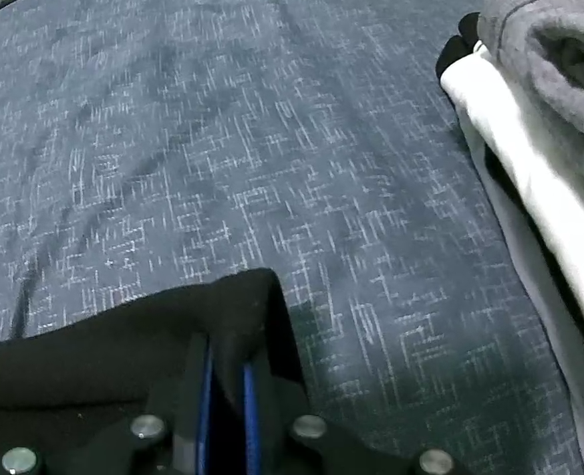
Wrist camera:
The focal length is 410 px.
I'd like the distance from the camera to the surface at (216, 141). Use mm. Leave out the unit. 244
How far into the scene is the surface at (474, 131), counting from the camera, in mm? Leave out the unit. 223
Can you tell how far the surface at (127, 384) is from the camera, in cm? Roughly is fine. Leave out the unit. 13
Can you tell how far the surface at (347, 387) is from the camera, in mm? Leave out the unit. 163
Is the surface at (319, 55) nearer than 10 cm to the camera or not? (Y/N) N
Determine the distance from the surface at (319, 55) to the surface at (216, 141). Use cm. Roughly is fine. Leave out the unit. 12
